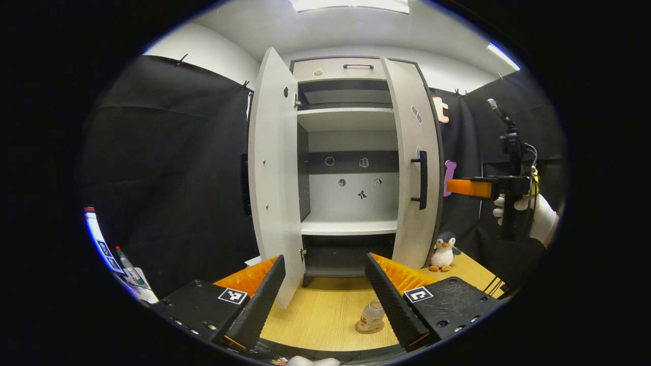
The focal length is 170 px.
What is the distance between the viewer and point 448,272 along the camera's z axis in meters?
0.52

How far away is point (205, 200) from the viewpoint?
2.388 feet

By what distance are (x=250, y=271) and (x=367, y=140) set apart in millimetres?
729

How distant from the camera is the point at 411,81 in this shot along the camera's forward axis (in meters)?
0.40

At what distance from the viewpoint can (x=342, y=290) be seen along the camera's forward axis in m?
0.55

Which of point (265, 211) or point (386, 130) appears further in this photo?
point (386, 130)

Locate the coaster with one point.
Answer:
(359, 329)

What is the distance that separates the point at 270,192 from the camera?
31.9cm

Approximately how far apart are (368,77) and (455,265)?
103.7 centimetres

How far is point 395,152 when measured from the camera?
71.6cm

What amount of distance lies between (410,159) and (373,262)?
1.215 ft

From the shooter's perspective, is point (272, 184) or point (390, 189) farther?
point (390, 189)

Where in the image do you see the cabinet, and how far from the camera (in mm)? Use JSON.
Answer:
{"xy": [350, 168], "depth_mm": 741}

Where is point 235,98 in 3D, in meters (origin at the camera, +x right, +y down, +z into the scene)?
(-0.642, -0.678, 0.837)

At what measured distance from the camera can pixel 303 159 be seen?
0.63 m

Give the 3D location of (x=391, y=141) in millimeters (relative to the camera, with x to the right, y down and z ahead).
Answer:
(296, -241, 711)

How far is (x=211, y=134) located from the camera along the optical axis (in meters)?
0.73

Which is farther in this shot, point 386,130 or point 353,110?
point 386,130

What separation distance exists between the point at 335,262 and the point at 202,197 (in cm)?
78.4
